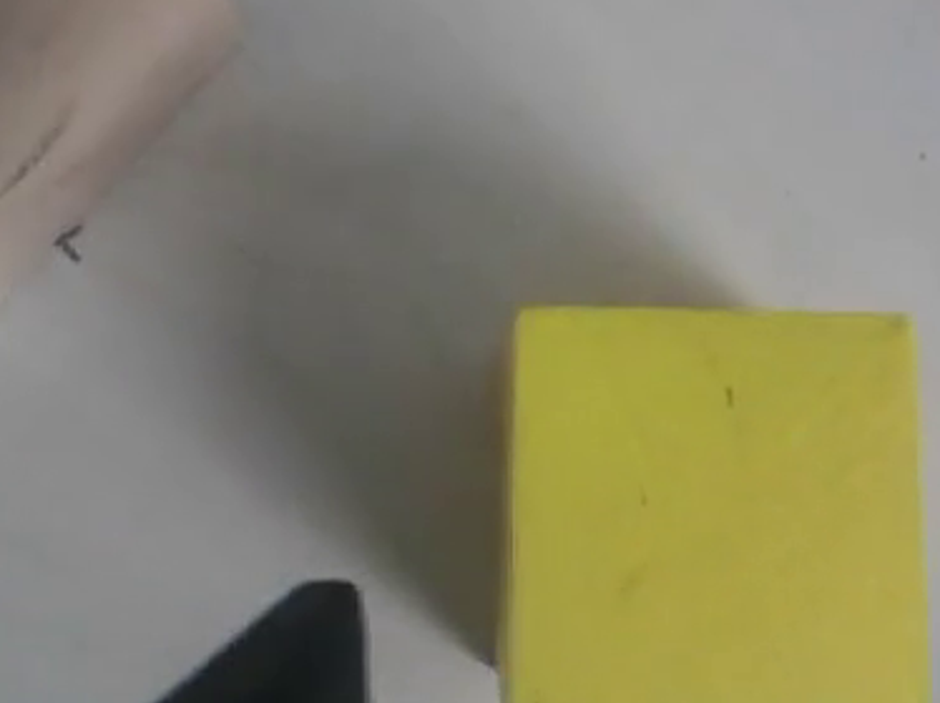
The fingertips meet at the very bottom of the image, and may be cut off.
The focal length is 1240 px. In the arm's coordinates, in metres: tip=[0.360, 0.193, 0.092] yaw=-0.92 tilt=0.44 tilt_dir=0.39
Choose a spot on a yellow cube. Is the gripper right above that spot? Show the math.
Yellow cube: pixel (715, 571)
Where the gripper would land: (606, 590)
Gap right in the image ≈ 0.016 m
Gap up in the image ≈ 0.003 m
Image right, in the arm's axes = (cos(yaw), sin(yaw)) = (cos(-0.92), sin(-0.92)) = (0.606, -0.796)
Image up, in the arm's axes = (-sin(yaw), cos(yaw)) = (0.796, 0.606)
Move = gap right · image right + gap up · image up = 0.016 · (0.606, -0.796) + 0.003 · (0.796, 0.606) = (0.012, -0.011) m
Goal = tip + move = (0.360, 0.193) + (0.012, -0.011) = (0.372, 0.182) m
Length of the move = √(0.012² + (-0.011)²) = 0.016 m
Lined up (within 0.02 m)? 0.016 < 0.02, so yes
